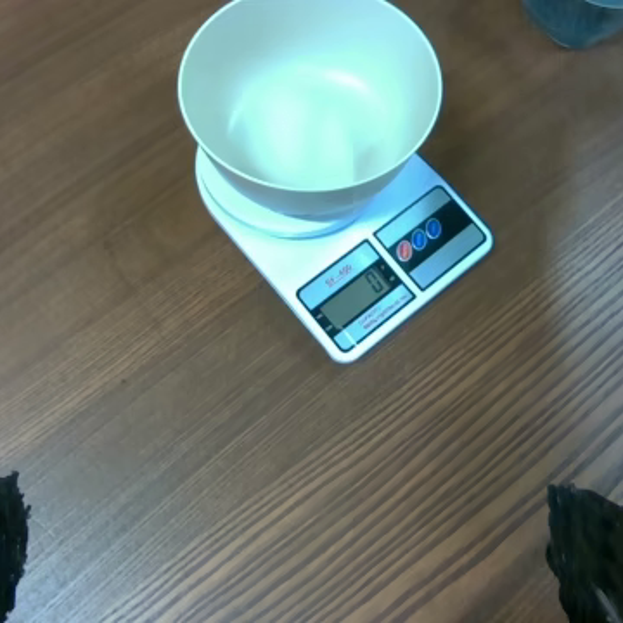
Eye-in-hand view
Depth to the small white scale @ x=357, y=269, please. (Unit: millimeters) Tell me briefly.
Roughly 396 mm.
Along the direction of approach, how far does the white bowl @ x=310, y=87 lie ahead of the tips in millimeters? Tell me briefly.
385 mm more.
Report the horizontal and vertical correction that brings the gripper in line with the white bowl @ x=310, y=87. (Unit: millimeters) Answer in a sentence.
Shift it 9 mm to the right and 39 mm up.
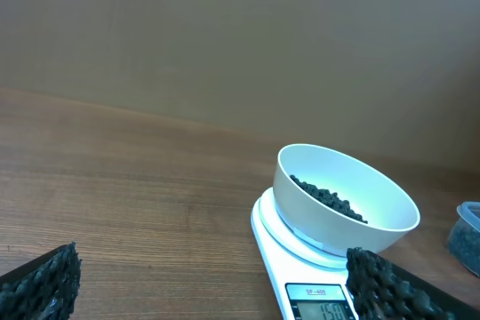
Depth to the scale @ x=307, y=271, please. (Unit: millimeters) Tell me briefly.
Roughly 305 mm.
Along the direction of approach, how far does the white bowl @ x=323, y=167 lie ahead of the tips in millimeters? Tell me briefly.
296 mm more.
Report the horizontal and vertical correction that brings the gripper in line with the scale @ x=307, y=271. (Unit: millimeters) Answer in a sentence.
Shift it 93 mm to the right and 168 mm down.
